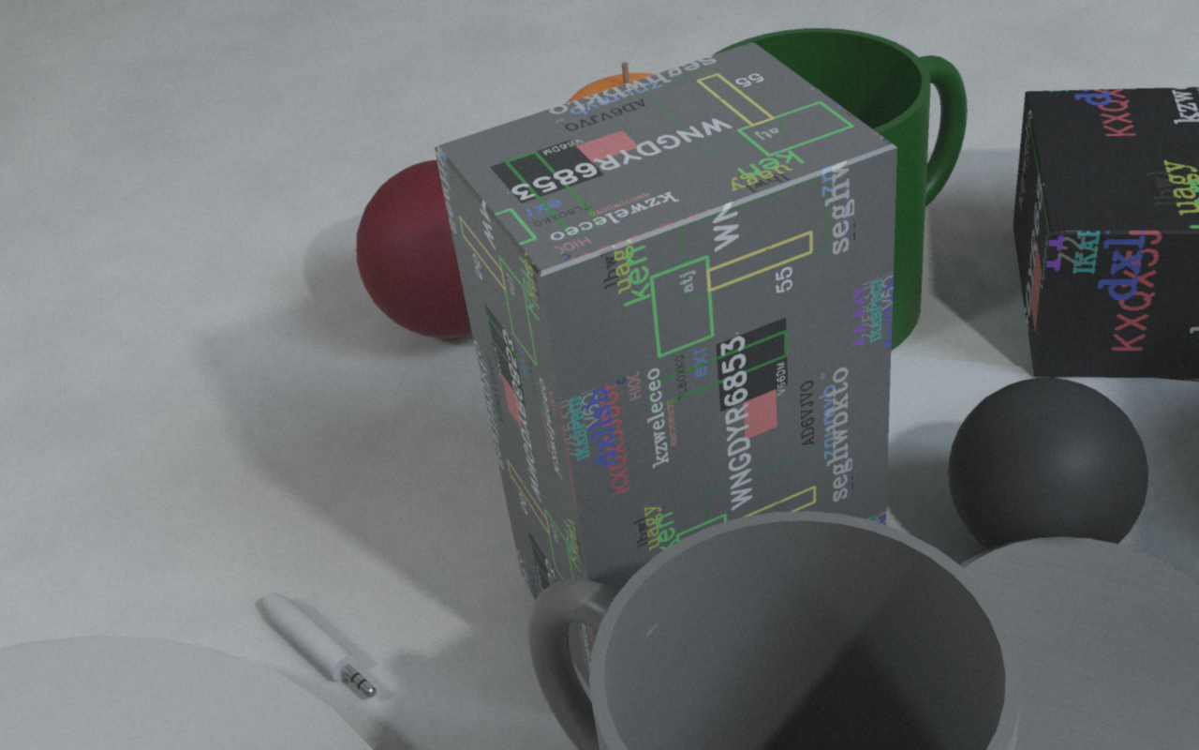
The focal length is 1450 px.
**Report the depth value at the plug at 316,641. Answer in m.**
About 0.436 m.

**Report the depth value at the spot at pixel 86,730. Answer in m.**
About 0.416 m.

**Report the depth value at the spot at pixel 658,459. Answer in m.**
About 0.358 m.

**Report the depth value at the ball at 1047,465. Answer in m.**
About 0.402 m.

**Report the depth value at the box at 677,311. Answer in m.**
About 0.334 m.

